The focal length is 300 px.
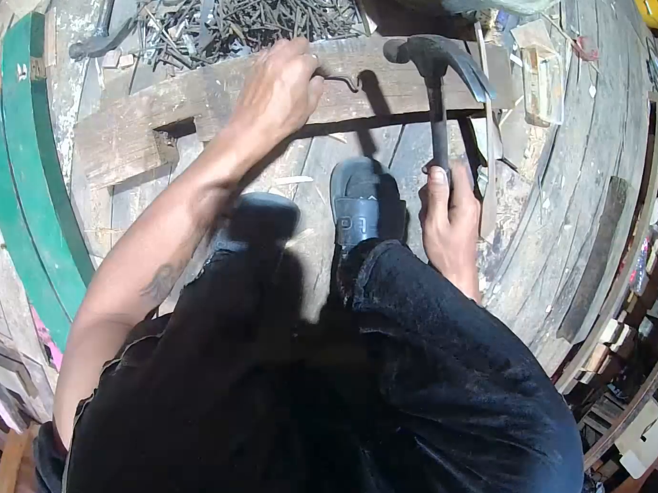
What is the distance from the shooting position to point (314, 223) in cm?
50.3

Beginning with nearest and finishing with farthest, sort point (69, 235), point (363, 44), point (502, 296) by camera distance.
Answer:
point (363, 44) < point (69, 235) < point (502, 296)

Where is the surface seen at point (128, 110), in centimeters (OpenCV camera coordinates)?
(-26.3, -18.7, 29.4)

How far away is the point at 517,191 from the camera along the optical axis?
1.831 feet

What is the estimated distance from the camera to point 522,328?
2.456 feet

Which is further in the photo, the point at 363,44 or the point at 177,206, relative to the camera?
the point at 363,44

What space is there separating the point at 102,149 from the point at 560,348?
147.2cm

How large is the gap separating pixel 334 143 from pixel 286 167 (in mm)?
87

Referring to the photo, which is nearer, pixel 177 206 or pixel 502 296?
pixel 177 206

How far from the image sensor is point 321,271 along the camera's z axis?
54.2 cm

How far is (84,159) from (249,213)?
0.28 m

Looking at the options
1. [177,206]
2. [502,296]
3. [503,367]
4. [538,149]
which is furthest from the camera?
[502,296]

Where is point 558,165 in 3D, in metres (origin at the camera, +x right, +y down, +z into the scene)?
(0.598, -0.209, 0.564)

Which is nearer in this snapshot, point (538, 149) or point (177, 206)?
point (177, 206)

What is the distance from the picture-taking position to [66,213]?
385mm

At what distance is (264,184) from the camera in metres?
0.46

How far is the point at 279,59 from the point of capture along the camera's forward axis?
0.25 m

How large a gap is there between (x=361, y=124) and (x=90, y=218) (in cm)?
51.5

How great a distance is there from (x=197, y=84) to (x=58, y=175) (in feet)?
1.07

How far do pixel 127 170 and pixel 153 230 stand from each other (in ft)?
0.60

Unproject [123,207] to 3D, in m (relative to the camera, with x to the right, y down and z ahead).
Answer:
(-0.354, -0.070, 0.417)

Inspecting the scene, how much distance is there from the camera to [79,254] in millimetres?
417

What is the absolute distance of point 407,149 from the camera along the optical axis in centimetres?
47.9
